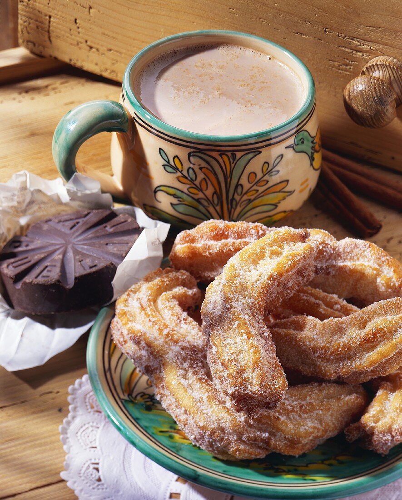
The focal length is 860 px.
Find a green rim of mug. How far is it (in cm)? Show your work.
Pixel: (210, 137)
Endpoints: (122, 86), (315, 97)
Apparent span = √((315 − 122)² + (97 − 86)²) = 193 px
Physical span ≈ 9.4 cm
Distance = focal length × physical span ÷ apparent span = 860 × 9.4 ÷ 193 = 41.9 cm
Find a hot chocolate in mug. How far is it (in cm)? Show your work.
Pixel: (198, 156)
Endpoints: (54, 134), (320, 142)
Apparent span = √((320 − 54)² + (142 − 134)²) = 266 px
Physical span ≈ 13.3 cm
Distance = focal length × physical span ÷ apparent span = 860 × 13.3 ÷ 266 = 43.0 cm
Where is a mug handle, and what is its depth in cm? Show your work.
Pixel: (82, 132)
Endpoints: (83, 173), (93, 101)
Apparent span = √((93 − 83)² + (173 − 101)²) = 73 px
Physical span ≈ 3.6 cm
Distance = focal length × physical span ÷ apparent span = 860 × 3.6 ÷ 73 = 42.4 cm
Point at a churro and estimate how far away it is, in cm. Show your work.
Pixel: (199, 393)
Endpoints: (116, 311), (316, 445)
Apparent span = √((316 − 116)² + (445 − 311)²) = 241 px
Physical span ≈ 10.3 cm
Distance = focal length × physical span ÷ apparent span = 860 × 10.3 ÷ 241 = 36.8 cm
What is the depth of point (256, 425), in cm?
36.0
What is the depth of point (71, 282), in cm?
42.3
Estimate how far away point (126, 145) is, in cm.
43.8
